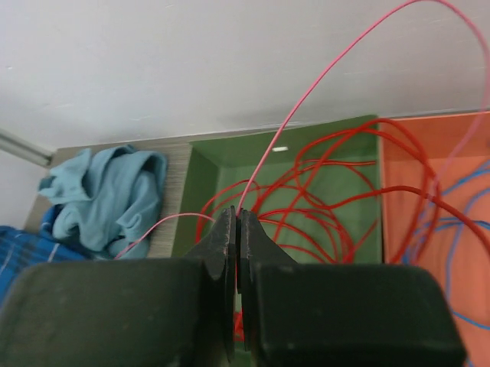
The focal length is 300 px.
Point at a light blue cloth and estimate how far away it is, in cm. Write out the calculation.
Pixel: (109, 191)
Endpoints: (87, 248), (111, 149)
Span in the image = √((111 − 87)² + (248 − 149)²) = 102 px
True span ≈ 12.5 cm
Depth = focal length × true span / span in the image = 300 × 12.5 / 102 = 36.8 cm
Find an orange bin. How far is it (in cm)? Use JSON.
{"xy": [439, 133], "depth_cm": 22.2}
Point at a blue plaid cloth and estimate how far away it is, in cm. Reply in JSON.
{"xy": [23, 248], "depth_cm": 37.6}
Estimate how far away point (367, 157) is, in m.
0.281
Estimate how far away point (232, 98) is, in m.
0.313
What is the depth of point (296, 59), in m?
0.245
